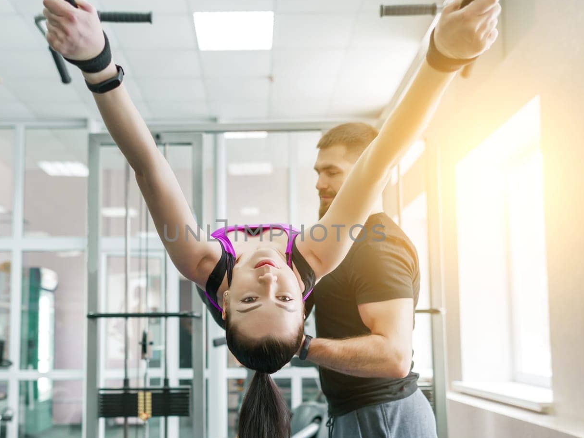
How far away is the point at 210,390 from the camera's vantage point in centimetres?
579

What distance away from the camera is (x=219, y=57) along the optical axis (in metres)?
4.74

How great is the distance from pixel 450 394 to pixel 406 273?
269 centimetres

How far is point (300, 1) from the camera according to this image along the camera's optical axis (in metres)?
3.92

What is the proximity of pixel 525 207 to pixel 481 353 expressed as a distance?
957 mm

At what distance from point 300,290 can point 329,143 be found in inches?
24.0

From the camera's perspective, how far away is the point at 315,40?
4460 millimetres

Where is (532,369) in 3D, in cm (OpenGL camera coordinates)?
(146, -92, -370)

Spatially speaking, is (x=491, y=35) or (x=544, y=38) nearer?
(x=491, y=35)

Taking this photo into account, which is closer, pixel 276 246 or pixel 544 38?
pixel 276 246

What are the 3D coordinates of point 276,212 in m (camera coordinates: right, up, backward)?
(-0.17, 0.06, -6.55)

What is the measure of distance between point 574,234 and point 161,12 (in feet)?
9.63

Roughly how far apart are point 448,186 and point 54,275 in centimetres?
436

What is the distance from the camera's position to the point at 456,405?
3664 millimetres

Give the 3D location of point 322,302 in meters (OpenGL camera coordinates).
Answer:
(0.08, -0.22, -1.57)

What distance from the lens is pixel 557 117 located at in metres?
2.56

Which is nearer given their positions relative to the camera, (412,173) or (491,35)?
(491,35)

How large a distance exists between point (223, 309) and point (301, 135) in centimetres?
533

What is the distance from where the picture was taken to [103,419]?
6.03m

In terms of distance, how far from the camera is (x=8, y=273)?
244 inches

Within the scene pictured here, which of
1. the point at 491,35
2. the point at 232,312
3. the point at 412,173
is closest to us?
the point at 491,35

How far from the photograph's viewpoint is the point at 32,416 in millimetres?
6107

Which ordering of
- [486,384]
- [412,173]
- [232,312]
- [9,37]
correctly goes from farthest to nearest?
[412,173], [9,37], [486,384], [232,312]
